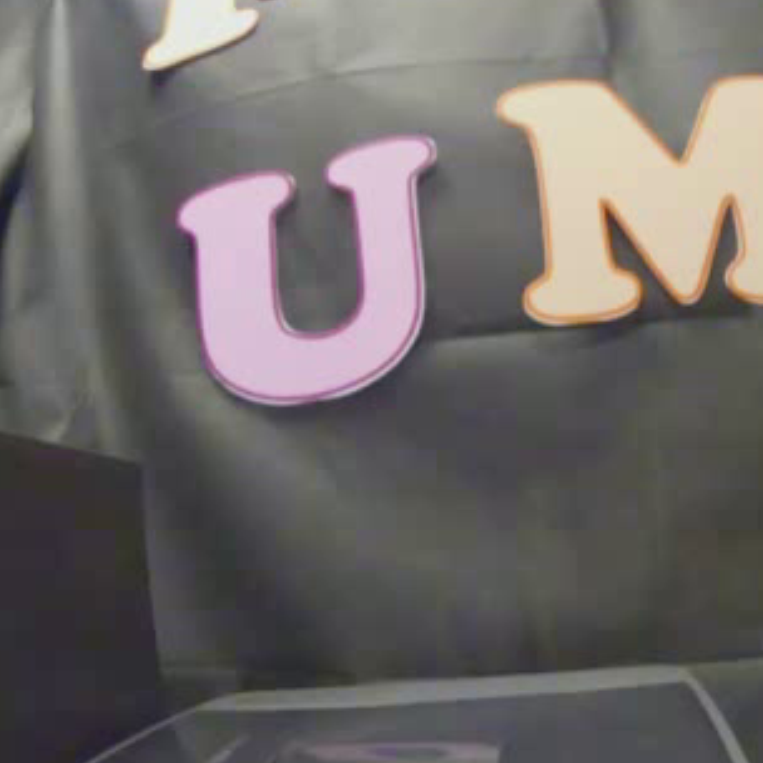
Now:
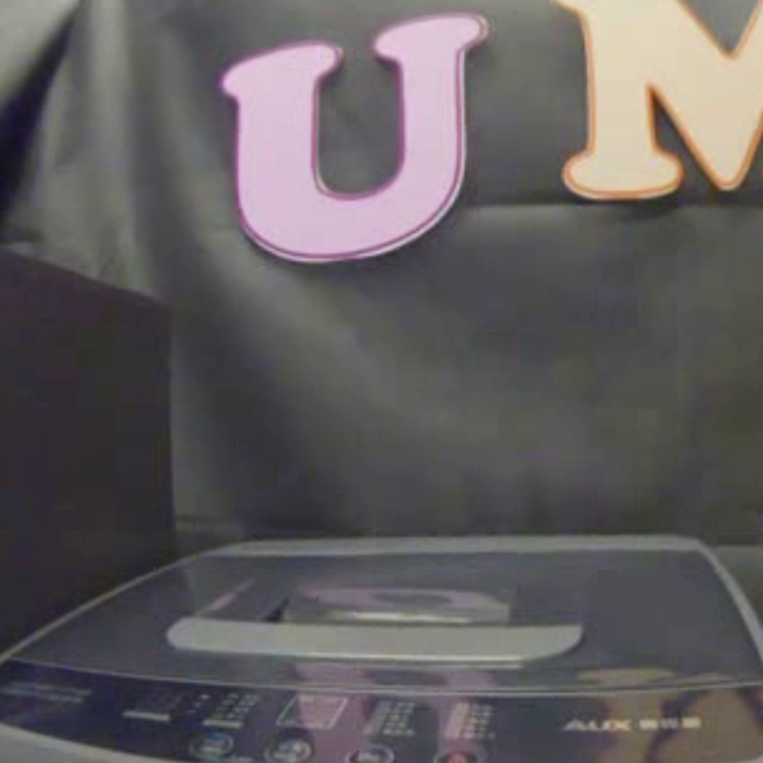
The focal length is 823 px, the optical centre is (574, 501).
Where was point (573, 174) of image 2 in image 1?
[533, 300]
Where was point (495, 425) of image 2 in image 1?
[476, 555]
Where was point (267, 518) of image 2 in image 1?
[257, 661]
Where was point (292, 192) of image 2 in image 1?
[256, 332]
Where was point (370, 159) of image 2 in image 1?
[330, 294]
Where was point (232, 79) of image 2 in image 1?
[188, 213]
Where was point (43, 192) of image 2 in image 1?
[10, 334]
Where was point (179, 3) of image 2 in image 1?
[131, 131]
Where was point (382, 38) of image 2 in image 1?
[333, 166]
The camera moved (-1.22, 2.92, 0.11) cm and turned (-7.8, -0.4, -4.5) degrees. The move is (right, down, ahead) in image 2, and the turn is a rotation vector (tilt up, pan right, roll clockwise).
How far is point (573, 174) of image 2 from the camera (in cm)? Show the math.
In image 1: (533, 300)
Lens distortion: too large to triangulate
Estimated depth ≈ 72.2 cm
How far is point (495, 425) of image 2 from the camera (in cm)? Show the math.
In image 1: (476, 555)
Lens distortion: too large to triangulate
Estimated depth ≈ 76.1 cm
